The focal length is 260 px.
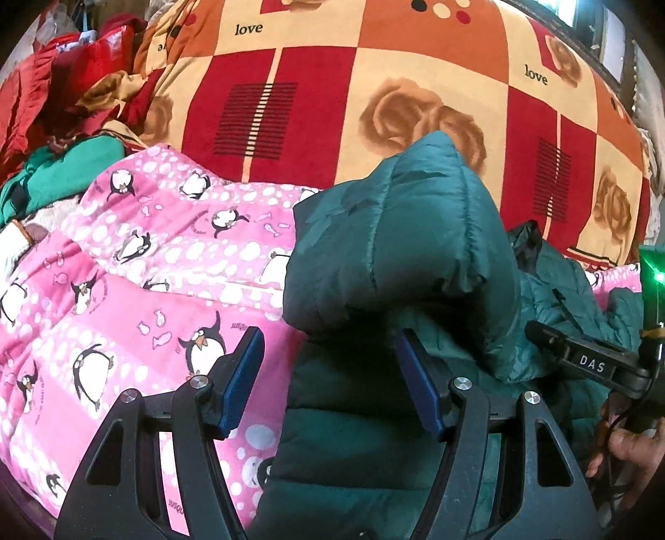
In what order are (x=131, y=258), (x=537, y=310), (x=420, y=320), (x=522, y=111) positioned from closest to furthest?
1. (x=420, y=320)
2. (x=537, y=310)
3. (x=131, y=258)
4. (x=522, y=111)

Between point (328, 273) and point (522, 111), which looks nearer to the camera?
point (328, 273)

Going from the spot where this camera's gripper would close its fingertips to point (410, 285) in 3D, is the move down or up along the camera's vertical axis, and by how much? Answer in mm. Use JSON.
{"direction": "up", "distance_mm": 29}

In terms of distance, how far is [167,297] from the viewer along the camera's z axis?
203mm

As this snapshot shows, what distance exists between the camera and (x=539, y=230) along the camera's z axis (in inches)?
11.99

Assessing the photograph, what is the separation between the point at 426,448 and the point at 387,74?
1.454 feet

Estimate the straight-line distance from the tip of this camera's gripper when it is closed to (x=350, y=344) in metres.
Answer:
0.039

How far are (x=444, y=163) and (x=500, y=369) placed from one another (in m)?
0.146

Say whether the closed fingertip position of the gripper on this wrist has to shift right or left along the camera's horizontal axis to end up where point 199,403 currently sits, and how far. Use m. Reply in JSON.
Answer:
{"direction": "left", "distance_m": 0.042}

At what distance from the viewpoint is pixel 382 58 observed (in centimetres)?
28.7

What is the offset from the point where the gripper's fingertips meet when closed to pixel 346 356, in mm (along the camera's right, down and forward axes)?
(11, 19, 28)

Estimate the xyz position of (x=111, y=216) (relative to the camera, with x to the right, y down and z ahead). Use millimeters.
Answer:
(-266, -68, 223)

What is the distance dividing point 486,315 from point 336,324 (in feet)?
0.270

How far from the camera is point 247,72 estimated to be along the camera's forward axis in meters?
0.321

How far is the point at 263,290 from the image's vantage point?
210 millimetres

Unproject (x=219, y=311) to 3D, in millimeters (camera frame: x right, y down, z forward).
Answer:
(-91, 32, 197)

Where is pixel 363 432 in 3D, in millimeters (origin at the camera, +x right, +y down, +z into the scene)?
(19, 91, 125)

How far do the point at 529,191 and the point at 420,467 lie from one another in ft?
1.414

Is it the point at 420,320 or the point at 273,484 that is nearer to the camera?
the point at 273,484

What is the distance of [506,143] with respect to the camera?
0.302m

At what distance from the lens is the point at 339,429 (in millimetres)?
126

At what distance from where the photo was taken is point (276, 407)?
14.8 centimetres

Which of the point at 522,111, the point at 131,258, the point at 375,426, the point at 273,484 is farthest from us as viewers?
the point at 522,111

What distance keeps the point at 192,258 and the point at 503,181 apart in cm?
44.3

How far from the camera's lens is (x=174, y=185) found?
30.1 cm

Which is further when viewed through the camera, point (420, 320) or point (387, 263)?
point (420, 320)

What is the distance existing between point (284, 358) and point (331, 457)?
0.080 m
